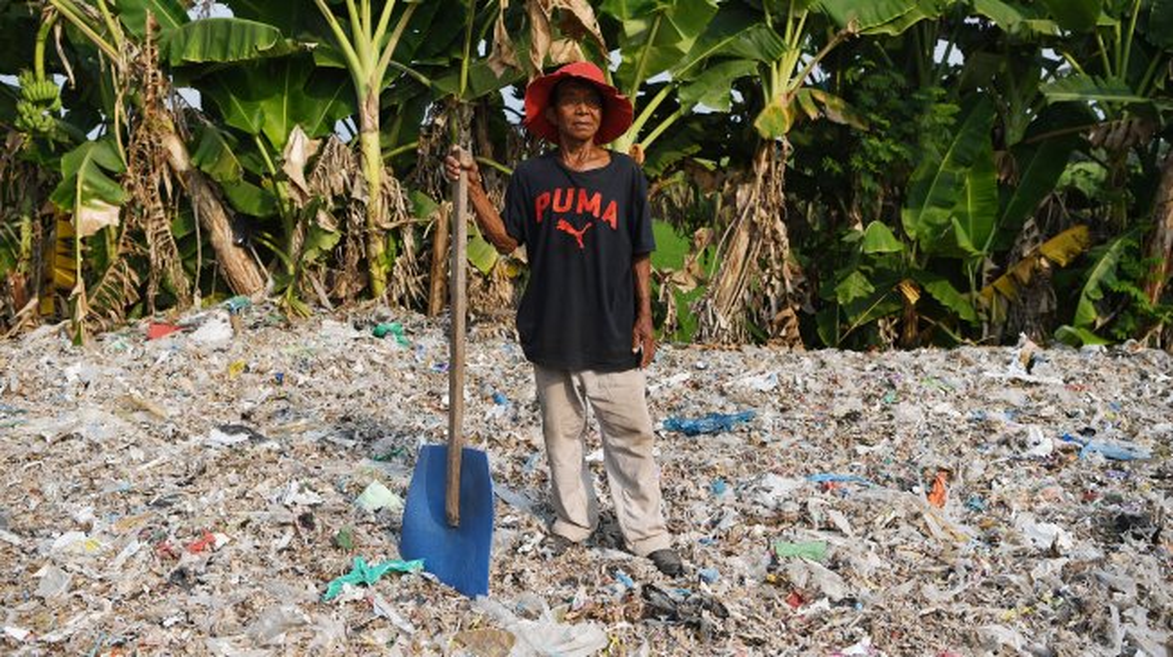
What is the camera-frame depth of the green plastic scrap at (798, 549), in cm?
425.0
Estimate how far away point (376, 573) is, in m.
3.900
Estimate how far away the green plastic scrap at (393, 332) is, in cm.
834.0
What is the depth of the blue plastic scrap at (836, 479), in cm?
517.6
